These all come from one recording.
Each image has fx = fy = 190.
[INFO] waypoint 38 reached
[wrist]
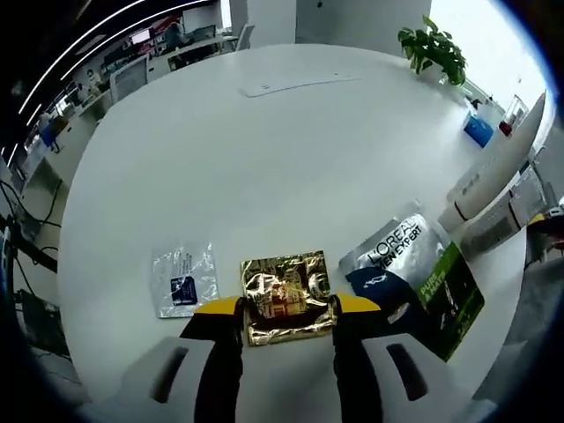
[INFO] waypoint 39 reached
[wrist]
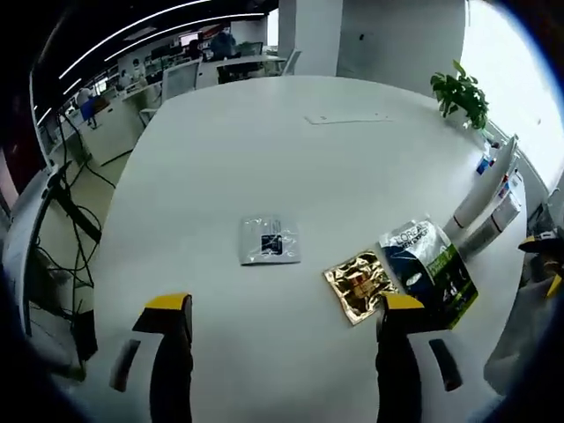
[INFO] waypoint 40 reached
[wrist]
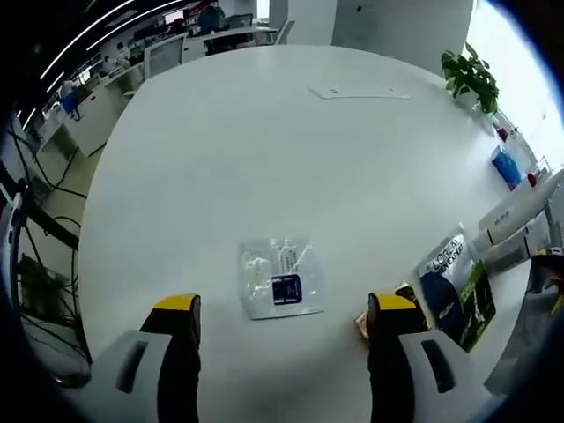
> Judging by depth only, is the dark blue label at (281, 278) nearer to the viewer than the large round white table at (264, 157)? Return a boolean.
true
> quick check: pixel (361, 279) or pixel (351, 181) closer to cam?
Looks like pixel (361, 279).
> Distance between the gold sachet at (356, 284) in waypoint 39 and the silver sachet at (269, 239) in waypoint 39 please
They're about 10.5 cm apart.
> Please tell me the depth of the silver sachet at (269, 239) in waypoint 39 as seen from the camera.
20.2 cm.
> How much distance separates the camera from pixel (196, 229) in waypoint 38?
I'd estimate 15.1 cm.
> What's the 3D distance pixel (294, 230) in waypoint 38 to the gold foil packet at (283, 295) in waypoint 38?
About 5.3 cm.
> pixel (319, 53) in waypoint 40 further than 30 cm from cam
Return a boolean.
true
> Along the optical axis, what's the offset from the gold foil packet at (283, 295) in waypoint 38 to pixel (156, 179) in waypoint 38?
Just about 6.1 cm.
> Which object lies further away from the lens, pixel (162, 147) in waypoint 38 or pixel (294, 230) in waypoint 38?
The more distant is pixel (162, 147) in waypoint 38.
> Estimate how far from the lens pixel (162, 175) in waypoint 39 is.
I'd estimate 27.4 cm.
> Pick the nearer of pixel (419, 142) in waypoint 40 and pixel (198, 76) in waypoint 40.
Looks like pixel (419, 142) in waypoint 40.
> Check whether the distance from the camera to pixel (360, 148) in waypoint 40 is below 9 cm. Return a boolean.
false
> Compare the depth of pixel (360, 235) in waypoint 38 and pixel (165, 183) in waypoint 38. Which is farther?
Pixel (165, 183) in waypoint 38 sits farther back.
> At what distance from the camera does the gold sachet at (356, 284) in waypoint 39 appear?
16.9 cm from the camera.
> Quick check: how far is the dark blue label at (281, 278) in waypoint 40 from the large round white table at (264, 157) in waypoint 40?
I'd say 13.0 cm.
